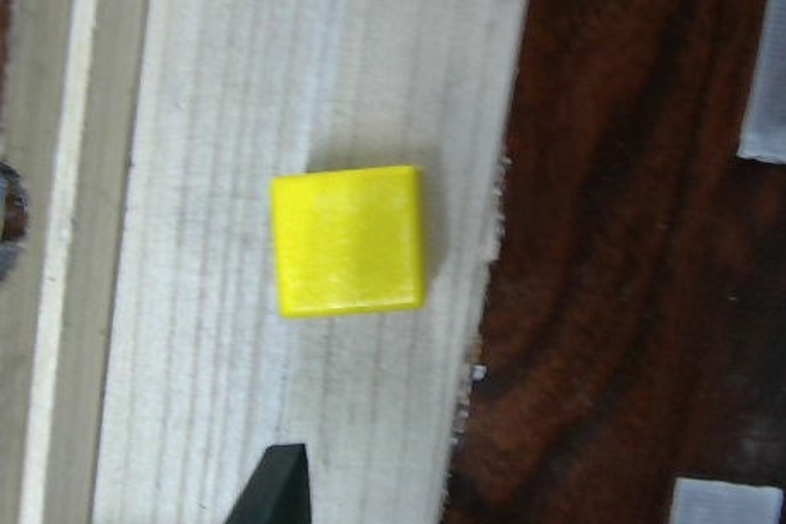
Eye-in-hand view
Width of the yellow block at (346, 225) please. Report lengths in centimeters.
4.8 cm
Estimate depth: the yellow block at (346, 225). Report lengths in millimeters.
263 mm
